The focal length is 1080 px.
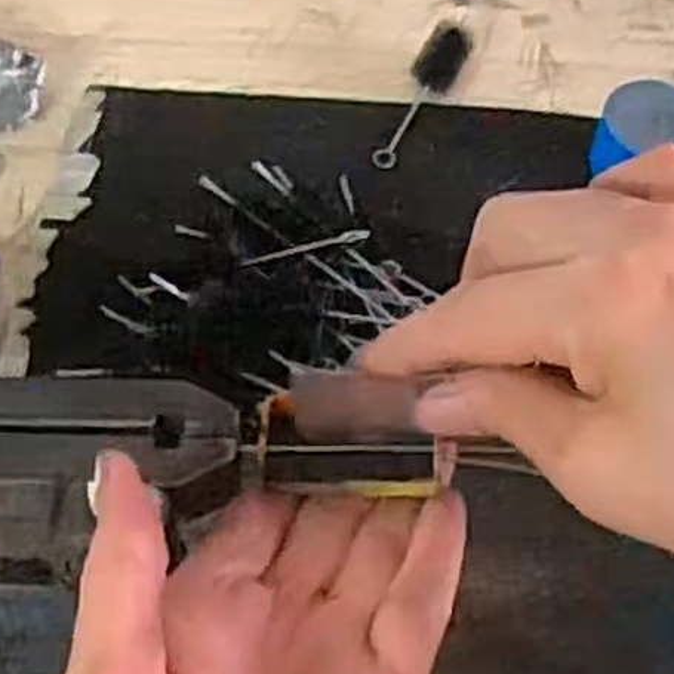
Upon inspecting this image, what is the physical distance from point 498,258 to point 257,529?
98 millimetres

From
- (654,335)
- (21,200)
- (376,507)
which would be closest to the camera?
(654,335)

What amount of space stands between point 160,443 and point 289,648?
68 millimetres

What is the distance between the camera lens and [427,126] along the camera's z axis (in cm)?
56.9

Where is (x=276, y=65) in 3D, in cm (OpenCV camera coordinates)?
(-3.3, -14.7, 59.0)

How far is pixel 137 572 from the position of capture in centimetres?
24.8

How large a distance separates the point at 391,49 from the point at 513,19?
0.251 feet

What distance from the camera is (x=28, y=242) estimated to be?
524mm

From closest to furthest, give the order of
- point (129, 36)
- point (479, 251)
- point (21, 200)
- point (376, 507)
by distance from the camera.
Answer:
point (479, 251)
point (376, 507)
point (21, 200)
point (129, 36)

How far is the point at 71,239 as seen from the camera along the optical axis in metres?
0.52

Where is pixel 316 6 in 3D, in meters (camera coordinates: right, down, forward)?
(-0.012, -0.187, 0.614)

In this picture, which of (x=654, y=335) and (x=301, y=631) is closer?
(x=654, y=335)

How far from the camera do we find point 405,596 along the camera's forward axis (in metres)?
0.28

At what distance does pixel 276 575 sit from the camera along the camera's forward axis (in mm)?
289

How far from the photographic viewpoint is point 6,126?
1.830 ft

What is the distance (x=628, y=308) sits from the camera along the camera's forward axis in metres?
0.22

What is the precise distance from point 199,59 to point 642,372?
42.1 cm

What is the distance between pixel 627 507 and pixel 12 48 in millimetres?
436

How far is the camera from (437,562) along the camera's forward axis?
28.6 cm

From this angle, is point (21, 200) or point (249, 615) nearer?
point (249, 615)

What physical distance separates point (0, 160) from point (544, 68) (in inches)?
11.59

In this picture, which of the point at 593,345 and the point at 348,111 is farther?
the point at 348,111

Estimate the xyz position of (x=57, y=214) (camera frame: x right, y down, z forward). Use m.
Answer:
(-0.136, -0.060, 0.529)
